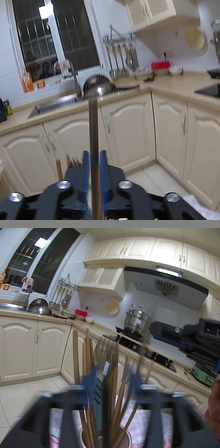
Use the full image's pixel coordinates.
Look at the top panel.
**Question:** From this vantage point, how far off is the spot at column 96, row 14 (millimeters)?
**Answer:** About 1456 mm

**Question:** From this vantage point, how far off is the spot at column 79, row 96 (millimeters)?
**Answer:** About 1446 mm

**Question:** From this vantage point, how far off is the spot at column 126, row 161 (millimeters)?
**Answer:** About 1305 mm

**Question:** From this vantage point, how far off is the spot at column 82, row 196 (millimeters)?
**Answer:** About 72 mm

